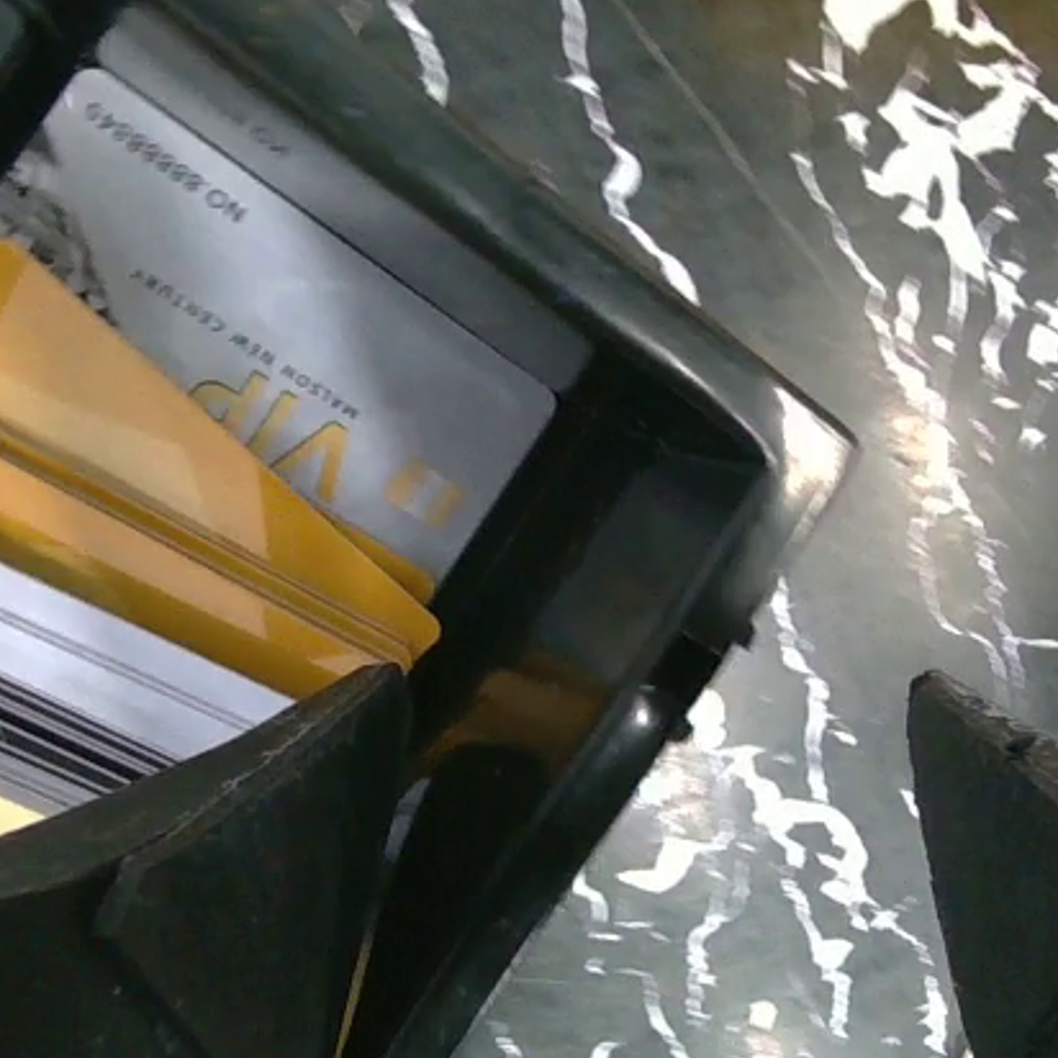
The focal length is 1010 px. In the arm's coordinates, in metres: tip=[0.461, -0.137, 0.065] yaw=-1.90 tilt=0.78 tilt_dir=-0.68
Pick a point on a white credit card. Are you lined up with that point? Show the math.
White credit card: pixel (394, 422)
Where the gripper would land if it went straight down: (572, 624)
Gap right in the picture ~ -0.033 m
Gap up in the picture ~ 0.039 m
Picture right, in the arm's axes = (cos(yaw), sin(yaw)) = (cos(-1.90), sin(-1.90)) = (-0.323, -0.946)
Picture up, in the arm's axes = (-sin(yaw), cos(yaw)) = (0.946, -0.323)
Move = gap right * picture right + gap up * picture up = -0.033 * (-0.323, -0.946) + 0.039 * (0.946, -0.323) = (0.048, 0.019) m
New position = tip + move = (0.461, -0.137) + (0.048, 0.019) = (0.509, -0.118) m
Length of the move = sqrt(0.048**2 + 0.019**2) = 0.052 m
Lined up (within 0.02 m)? 0.052 >= 0.02, so no
